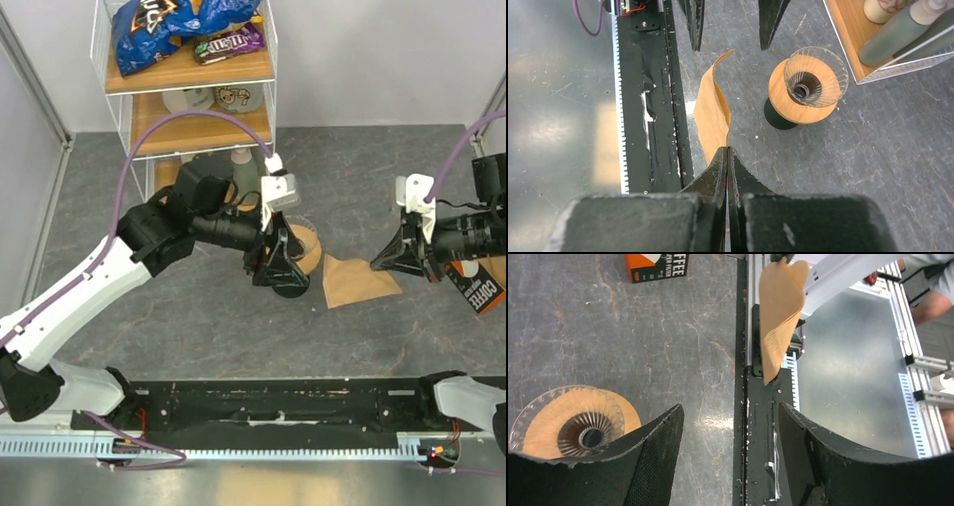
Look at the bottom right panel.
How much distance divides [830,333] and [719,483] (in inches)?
19.27

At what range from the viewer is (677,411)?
0.131 meters

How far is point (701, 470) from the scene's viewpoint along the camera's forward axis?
1.397 feet

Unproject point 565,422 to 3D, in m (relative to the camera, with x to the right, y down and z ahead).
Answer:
(-0.200, 0.050, 0.266)

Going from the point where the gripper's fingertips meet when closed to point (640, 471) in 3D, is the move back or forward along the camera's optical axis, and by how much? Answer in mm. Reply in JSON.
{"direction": "back", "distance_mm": 71}

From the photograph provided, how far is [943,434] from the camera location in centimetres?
62.8

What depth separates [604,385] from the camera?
16.79 inches

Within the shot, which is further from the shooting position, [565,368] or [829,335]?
[829,335]

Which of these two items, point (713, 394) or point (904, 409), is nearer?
point (713, 394)

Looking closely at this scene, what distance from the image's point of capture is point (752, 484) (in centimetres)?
44.2

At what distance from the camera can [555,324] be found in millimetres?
439

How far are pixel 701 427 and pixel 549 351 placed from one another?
318 mm

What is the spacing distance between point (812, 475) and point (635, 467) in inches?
2.53

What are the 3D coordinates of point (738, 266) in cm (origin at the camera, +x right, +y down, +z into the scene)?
(1.0, -31.9, 63.2)

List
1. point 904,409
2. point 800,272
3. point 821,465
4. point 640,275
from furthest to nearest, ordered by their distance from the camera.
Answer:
point 904,409 > point 640,275 > point 800,272 > point 821,465

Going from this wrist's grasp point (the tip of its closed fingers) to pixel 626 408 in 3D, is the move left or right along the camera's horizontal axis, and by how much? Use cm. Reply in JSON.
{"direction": "left", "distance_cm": 13.8}

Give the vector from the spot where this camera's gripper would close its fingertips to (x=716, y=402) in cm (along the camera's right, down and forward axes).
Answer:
(-3.7, 2.6, 33.0)

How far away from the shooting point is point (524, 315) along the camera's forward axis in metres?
0.428

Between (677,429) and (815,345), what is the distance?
54.9 centimetres

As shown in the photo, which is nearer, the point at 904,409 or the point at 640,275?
the point at 640,275

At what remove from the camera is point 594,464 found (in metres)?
0.054

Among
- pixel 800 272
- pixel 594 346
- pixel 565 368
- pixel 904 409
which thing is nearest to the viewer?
pixel 800 272

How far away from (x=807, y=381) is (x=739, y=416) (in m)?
0.198

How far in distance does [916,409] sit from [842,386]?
247mm

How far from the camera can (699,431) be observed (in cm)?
44.9

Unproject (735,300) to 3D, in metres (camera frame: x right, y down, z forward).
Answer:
(0.004, -0.207, 0.584)

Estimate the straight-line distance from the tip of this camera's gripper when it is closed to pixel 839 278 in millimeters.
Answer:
309
